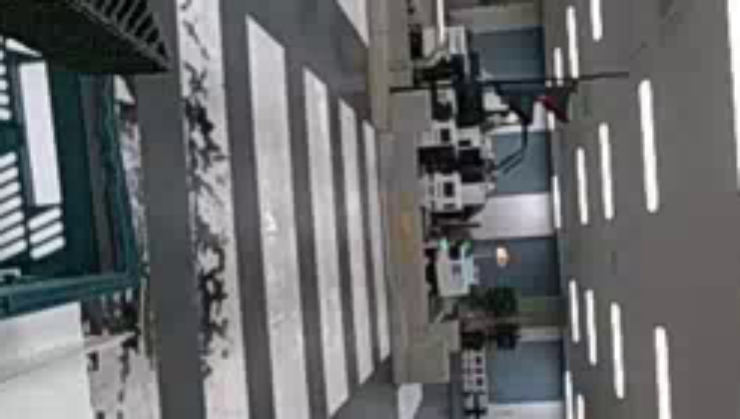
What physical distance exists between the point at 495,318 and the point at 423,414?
5.479 meters

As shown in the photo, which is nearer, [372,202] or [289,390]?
[289,390]

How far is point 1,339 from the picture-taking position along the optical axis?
1.673 feet

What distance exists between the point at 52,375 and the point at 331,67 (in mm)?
4494

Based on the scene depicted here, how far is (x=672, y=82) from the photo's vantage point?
5.349 meters

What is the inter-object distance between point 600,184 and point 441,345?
12.432ft

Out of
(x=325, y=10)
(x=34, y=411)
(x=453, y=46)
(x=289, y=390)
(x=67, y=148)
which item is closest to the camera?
(x=67, y=148)

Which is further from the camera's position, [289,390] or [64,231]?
[289,390]

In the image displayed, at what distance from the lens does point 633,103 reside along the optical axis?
6.741m

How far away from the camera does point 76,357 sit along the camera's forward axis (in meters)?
0.593

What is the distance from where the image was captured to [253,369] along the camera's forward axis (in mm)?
2937

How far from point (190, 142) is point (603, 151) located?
7.020 meters

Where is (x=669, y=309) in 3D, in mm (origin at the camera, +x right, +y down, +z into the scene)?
(2740, 914, 5702)

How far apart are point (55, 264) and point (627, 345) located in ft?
26.719

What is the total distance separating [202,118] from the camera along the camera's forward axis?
8.787ft

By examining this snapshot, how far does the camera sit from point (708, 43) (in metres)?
4.469

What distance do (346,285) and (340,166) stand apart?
2.931 ft

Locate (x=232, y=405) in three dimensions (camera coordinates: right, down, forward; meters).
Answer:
(-0.570, 0.819, 2.689)

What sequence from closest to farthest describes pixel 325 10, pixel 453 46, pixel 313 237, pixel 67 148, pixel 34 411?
1. pixel 67 148
2. pixel 34 411
3. pixel 313 237
4. pixel 325 10
5. pixel 453 46

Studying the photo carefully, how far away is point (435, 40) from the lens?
8456 millimetres

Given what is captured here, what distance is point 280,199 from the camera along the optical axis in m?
3.526

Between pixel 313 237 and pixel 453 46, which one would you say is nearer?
pixel 313 237

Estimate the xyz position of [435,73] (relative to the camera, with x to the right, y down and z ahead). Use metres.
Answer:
(0.839, -1.694, 8.229)
